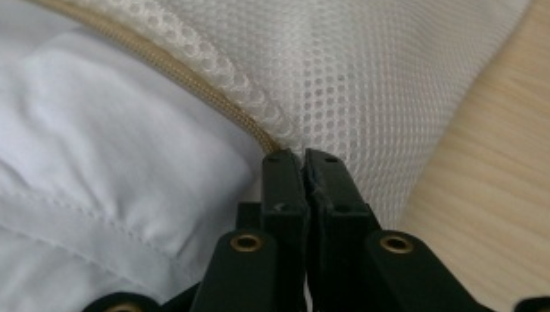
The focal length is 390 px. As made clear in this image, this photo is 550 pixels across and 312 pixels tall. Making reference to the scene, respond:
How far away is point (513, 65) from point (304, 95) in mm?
159

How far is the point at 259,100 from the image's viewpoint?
0.12 meters

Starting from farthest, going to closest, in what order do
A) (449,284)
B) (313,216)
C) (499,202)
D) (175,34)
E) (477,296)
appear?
(499,202), (477,296), (175,34), (313,216), (449,284)

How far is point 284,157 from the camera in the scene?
0.10m

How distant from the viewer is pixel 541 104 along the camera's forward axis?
0.687 feet

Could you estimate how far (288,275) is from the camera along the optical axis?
0.08 m

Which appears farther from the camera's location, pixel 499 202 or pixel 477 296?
pixel 499 202

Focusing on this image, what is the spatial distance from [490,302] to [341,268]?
110 millimetres

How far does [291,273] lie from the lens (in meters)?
0.08

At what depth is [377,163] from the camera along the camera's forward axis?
0.15 meters

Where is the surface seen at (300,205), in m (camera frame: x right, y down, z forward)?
(0.005, 0.010, 0.078)

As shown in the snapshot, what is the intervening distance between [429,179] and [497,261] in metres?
0.04

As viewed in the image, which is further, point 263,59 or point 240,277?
point 263,59

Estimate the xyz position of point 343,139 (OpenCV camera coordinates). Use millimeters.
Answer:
(24, -6, 135)

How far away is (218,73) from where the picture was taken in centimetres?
10.9

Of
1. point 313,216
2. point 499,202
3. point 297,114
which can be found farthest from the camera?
point 499,202

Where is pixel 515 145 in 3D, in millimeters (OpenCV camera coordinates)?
(118, -5, 194)

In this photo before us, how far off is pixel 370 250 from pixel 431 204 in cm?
12.0

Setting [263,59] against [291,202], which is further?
[263,59]

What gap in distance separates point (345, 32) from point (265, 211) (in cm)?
10.7

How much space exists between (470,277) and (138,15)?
0.507 feet

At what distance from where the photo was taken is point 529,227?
0.17 metres

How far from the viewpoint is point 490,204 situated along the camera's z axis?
17.6 cm
